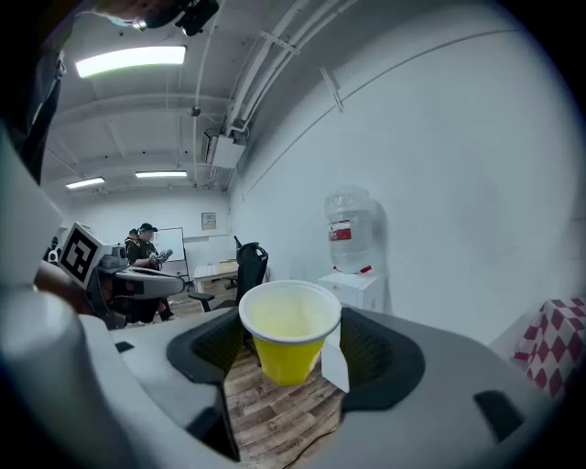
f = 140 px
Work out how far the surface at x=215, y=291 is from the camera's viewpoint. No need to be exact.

About 341 centimeters.

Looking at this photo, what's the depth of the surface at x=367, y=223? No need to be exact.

It's roughly 67 centimeters from the lens.

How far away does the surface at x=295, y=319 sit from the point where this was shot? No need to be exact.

10 centimeters.

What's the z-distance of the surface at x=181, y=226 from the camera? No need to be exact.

I'd estimate 320 centimeters.

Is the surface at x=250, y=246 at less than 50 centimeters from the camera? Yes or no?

no

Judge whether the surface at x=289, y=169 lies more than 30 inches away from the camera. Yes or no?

yes

